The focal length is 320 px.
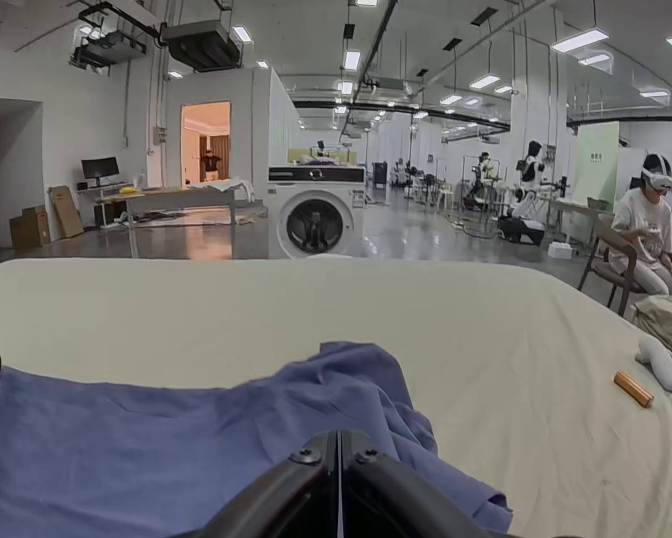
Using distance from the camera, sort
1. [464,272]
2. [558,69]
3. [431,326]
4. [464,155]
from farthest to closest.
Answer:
[464,155]
[558,69]
[464,272]
[431,326]

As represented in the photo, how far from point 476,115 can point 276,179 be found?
7.517 meters

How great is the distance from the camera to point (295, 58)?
7591 millimetres

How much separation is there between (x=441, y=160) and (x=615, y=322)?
7710mm

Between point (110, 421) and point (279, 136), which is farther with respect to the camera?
point (279, 136)

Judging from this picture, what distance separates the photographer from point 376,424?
9.46 inches

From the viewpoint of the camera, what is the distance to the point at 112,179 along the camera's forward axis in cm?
508.2

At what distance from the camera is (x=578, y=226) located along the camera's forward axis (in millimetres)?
4550

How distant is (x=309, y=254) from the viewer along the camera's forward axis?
2.029 m

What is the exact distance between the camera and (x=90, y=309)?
51.5cm

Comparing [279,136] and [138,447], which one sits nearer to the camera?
[138,447]

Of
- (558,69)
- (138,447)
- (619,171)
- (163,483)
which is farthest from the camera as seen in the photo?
(558,69)

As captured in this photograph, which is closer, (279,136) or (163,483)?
(163,483)

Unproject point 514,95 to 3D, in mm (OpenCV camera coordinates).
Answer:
(3824, -3861, 5724)

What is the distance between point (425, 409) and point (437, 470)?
11.2 cm

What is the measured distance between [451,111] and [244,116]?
5.017 m

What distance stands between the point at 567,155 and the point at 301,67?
6.917 m

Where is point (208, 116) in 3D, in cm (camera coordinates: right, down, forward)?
(-280.7, -340.9, 633.0)

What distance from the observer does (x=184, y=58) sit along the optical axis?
478.6 centimetres

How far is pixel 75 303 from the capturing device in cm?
54.0

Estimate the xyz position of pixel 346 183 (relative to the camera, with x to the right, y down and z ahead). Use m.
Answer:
(0.062, -0.505, 1.869)

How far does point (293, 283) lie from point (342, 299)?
0.425 feet

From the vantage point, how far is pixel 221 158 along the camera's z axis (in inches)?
263.77
